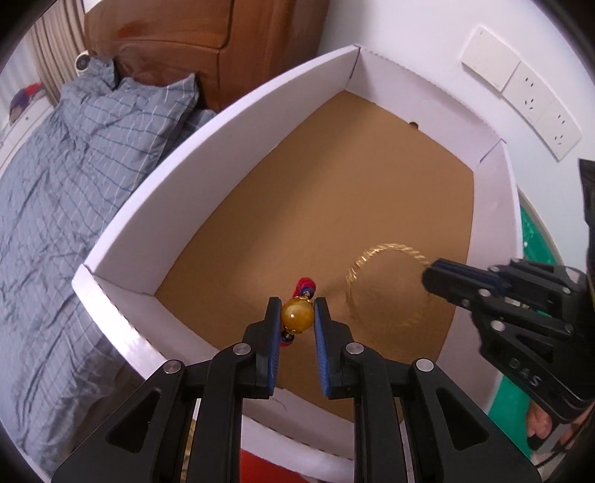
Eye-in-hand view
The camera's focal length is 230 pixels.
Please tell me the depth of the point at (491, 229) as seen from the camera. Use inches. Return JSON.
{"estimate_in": 8.6}

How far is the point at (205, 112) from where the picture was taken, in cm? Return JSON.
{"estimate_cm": 48.9}

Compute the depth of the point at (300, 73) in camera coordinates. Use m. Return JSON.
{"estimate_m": 0.197}

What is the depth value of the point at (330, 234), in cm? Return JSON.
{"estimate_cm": 23.6}

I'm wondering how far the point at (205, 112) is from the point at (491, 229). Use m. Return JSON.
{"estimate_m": 0.644}

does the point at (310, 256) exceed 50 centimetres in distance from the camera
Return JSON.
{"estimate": false}

